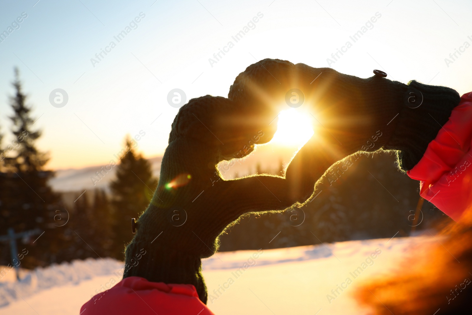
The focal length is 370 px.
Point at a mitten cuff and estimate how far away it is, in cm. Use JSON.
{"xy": [420, 121], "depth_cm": 34.3}
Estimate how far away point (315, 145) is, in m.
0.337
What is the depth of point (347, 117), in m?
0.343
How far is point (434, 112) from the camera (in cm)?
33.8
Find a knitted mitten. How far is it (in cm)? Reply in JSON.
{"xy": [352, 106], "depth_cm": 34.4}
